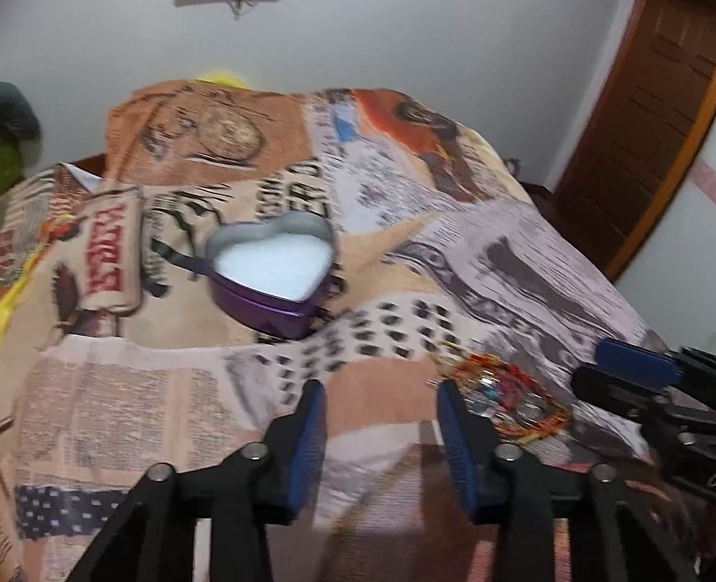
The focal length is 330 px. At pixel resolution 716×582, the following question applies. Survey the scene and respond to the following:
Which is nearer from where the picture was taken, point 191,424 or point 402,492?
point 402,492

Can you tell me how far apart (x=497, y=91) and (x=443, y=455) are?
1841mm

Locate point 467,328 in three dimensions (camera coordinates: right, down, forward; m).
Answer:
(0.069, 0.023, 0.200)

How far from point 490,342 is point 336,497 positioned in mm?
129

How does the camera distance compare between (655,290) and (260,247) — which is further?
(655,290)

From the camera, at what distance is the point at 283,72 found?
1121mm

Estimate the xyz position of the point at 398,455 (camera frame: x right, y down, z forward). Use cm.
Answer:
(1.6, 6.9, 12.5)

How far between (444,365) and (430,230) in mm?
138

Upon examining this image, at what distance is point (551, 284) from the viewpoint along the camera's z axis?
28.7 centimetres

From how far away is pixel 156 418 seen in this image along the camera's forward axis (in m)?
0.147

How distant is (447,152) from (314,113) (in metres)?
0.312

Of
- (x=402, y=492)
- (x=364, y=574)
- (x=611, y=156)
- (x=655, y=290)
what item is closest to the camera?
(x=364, y=574)

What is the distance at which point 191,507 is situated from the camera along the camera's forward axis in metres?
0.064

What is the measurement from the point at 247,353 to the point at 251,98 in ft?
2.044

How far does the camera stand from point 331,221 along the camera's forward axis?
0.991 feet

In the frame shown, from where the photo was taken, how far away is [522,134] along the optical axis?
1.654 meters

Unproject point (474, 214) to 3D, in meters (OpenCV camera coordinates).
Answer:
(0.131, -0.088, 0.349)

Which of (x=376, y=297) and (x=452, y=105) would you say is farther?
(x=452, y=105)

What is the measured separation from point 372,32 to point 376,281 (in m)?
1.376

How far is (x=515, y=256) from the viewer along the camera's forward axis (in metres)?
0.305

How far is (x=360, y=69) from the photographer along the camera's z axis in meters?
1.196

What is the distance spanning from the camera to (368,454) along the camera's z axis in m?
0.126

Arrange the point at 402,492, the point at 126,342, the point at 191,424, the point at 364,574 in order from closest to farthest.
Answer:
1. the point at 364,574
2. the point at 402,492
3. the point at 191,424
4. the point at 126,342
